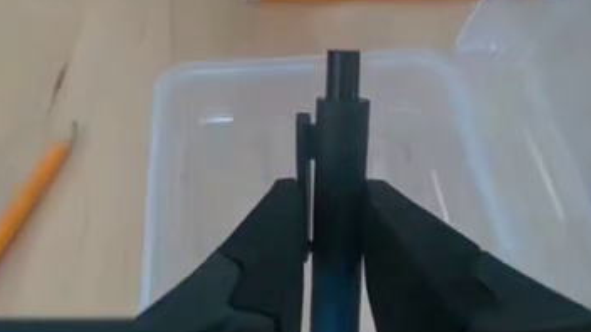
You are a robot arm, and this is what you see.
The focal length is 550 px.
estimated depth of the spot at pixel column 4, row 7 (mm):
284
distance camera to the spot at pixel column 111, row 32 (mm):
278
depth to the spot at pixel column 507, row 79 (mm):
273
more distant: the spot at pixel column 365, row 14 or the spot at pixel column 88, row 108:
spot at pixel column 365, row 14
point-to-point distance the spot at pixel column 146, row 103–the spot at pixel column 4, row 7 (mm):
106
measured distance the spot at pixel column 88, row 108 to the spot at pixel column 190, row 173 (mm):
62
the spot at pixel column 146, row 103 distance from lens (mm):
257
